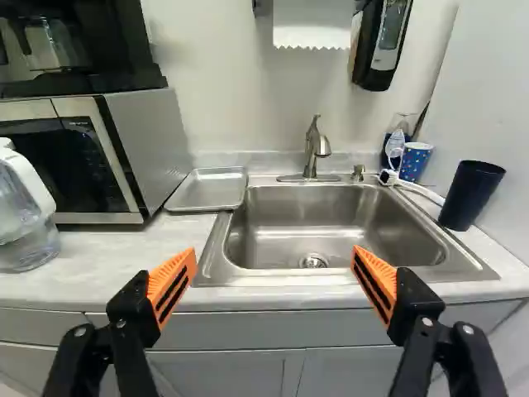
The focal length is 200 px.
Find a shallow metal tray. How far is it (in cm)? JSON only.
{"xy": [210, 189], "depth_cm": 70.9}
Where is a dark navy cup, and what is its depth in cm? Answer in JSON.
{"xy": [470, 194], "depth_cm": 46.0}
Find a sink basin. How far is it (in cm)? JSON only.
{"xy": [330, 224], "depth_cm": 80.8}
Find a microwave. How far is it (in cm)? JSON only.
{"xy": [78, 156], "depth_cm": 41.1}
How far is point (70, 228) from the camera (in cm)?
53.0
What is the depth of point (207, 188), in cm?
72.1
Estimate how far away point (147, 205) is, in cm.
51.2
